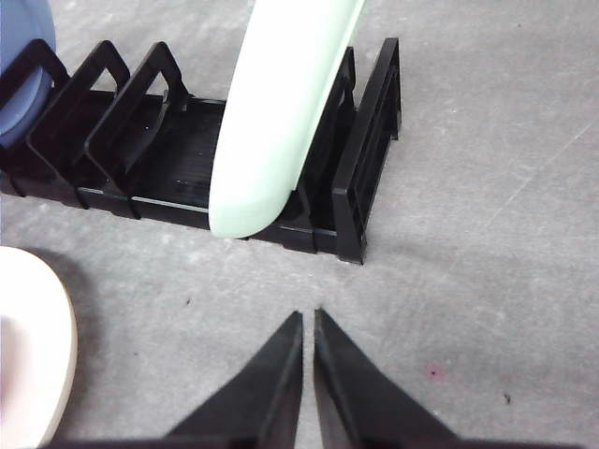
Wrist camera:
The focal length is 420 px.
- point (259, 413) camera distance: 7 cm.
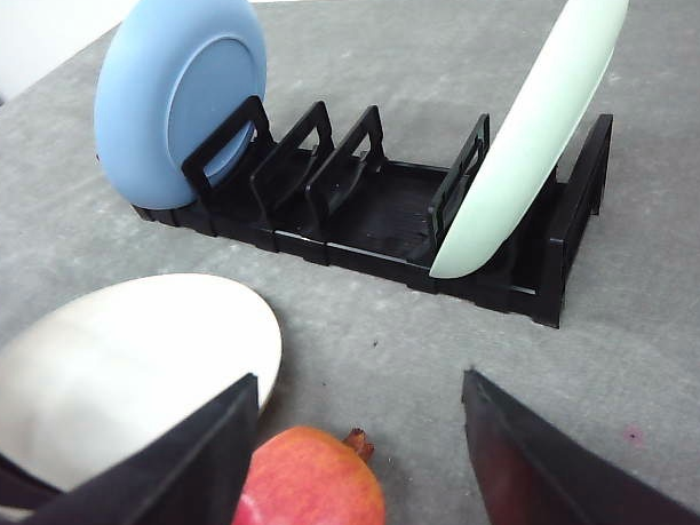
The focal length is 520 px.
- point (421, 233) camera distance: 40 cm.
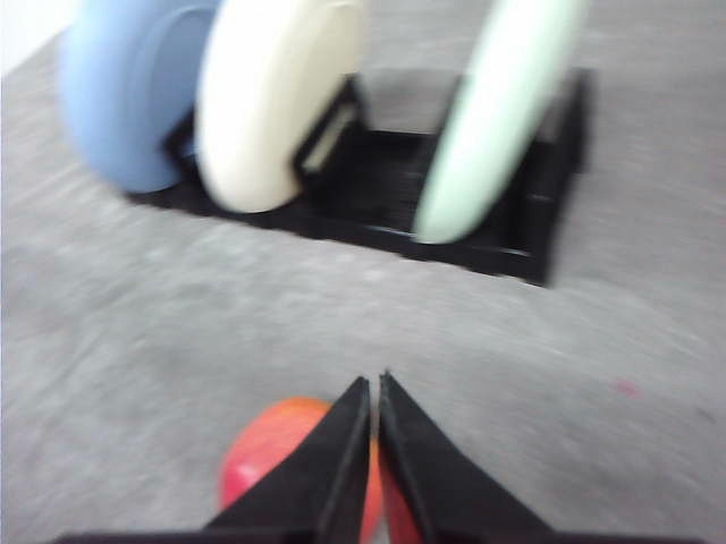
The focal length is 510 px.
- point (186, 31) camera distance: 39 cm.
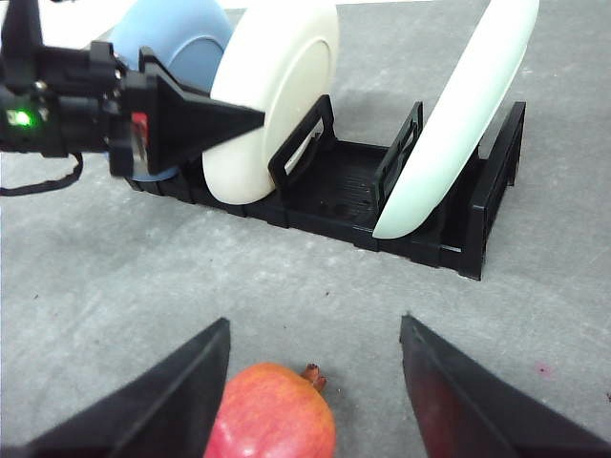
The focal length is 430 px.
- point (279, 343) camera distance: 33 cm.
